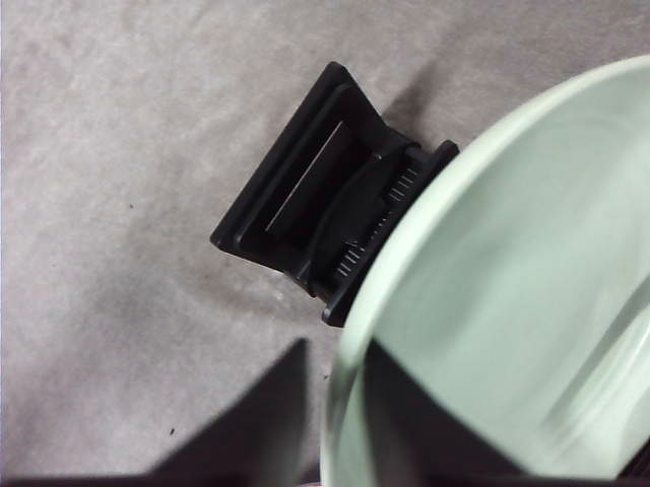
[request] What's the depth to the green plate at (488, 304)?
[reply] Depth: 16.6 cm.
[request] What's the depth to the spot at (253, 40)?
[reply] Depth: 36.6 cm.
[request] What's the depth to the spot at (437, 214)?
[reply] Depth: 9.7 cm.
